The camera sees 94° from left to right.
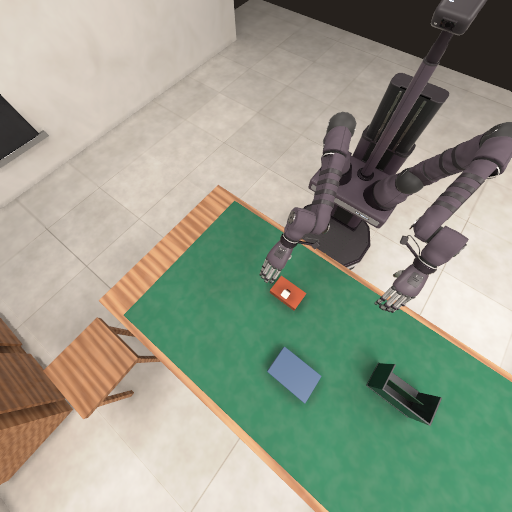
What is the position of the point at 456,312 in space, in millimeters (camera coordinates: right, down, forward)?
(1554, 438, 1842)

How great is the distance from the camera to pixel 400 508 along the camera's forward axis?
821 millimetres

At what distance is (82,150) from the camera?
256.1cm

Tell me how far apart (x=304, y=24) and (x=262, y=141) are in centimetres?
241.0

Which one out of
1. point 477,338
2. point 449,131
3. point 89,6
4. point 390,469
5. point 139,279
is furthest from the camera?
point 449,131

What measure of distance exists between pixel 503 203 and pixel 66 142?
428.4 cm

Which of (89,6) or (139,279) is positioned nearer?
(139,279)

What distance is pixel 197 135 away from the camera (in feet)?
8.611

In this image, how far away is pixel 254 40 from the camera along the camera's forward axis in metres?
3.331

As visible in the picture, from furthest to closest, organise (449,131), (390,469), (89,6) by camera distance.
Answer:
1. (449,131)
2. (89,6)
3. (390,469)

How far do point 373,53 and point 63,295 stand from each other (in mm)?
4531

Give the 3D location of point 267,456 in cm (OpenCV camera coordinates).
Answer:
(4.3, 74.8, 88.6)

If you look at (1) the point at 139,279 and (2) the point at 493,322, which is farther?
(2) the point at 493,322

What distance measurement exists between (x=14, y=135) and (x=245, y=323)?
2622 mm

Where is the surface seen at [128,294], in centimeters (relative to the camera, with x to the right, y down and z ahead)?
(-60.9, 18.4, 113.5)

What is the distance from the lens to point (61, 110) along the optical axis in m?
2.221

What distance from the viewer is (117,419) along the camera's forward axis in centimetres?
159.9

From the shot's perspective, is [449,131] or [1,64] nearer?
[1,64]

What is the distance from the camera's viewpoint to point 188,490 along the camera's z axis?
4.760ft

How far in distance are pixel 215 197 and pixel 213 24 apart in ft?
9.854

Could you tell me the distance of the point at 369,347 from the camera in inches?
40.31

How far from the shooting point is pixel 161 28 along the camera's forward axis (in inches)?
98.49

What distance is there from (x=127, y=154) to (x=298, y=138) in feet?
6.044
